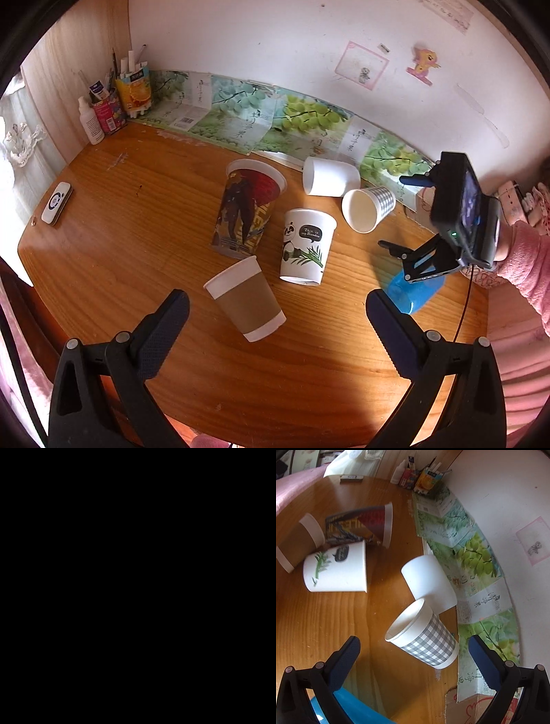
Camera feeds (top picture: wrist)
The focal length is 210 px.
The camera is separated from the tall printed cup seen at (245,210) by 0.25 meters.
The photo places the blue cup seen at (414,293) at a depth of 0.25 meters.
From the camera's viewpoint, the farther of the brown-sleeved cup seen at (245,298) and the panda cup seen at (306,246) is the panda cup.
Measured from the camera, the checked cup seen at (368,209) is 0.30 meters away.
Straight-line distance, the tall printed cup seen at (245,210) to the table seen at (103,241): 0.25 meters.
The z-distance from the camera to the spot at (222,62) is 0.32 meters.
In this image, the depth of the spot at (426,141) is roughly 0.30 meters.
